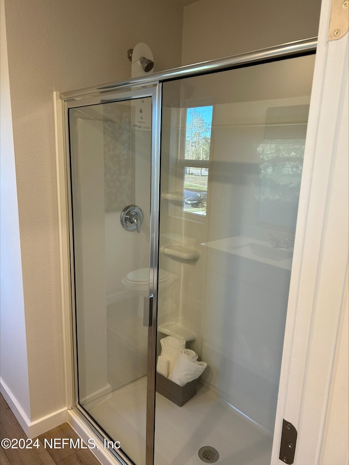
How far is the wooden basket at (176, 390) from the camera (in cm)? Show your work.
Opposite edges: (155, 386), (196, 393)
Actual size ~ 25.9 cm
Size in pixels = sqrt((196 - 155)**2 + (393 - 386)**2) = 42 px
Focal length ~ 340 px
Distance from the camera = focal length * actual size / size in pixels = 340 * 25.9 / 42 = 209.7 cm
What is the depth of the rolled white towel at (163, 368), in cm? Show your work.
Opposite edges: (159, 355), (167, 377)
Actual size ~ 14.7 cm
Size in pixels = sqrt((167 - 159)**2 + (377 - 355)**2) = 23 px
Distance from the camera = focal length * actual size / size in pixels = 340 * 14.7 / 23 = 217.3 cm
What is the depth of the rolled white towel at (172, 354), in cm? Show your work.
Opposite edges: (183, 339), (162, 375)
Actual size ~ 26.5 cm
Size in pixels = sqrt((183 - 162)**2 + (375 - 339)**2) = 42 px
Distance from the camera = focal length * actual size / size in pixels = 340 * 26.5 / 42 = 214.5 cm
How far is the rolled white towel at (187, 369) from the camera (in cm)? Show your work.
Opposite edges: (195, 353), (176, 384)
Actual size ~ 23.2 cm
Size in pixels = sqrt((195 - 176)**2 + (384 - 353)**2) = 36 px
Distance from the camera = focal length * actual size / size in pixels = 340 * 23.2 / 36 = 219.1 cm
